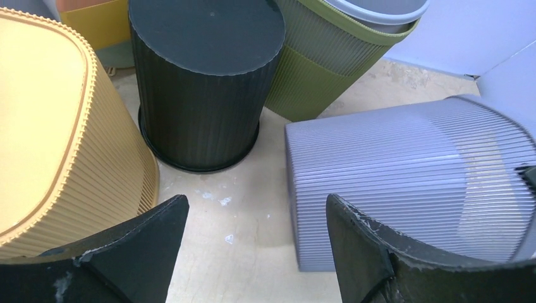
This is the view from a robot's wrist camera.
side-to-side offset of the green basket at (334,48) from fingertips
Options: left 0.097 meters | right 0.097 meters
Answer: right 0.097 meters
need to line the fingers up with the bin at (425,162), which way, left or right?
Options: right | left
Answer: right
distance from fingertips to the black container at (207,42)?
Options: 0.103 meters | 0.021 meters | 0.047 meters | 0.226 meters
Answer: 0.226 meters
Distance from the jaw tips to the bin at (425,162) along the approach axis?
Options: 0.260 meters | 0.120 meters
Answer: 0.120 meters
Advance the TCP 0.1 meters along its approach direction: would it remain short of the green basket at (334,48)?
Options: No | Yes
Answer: Yes
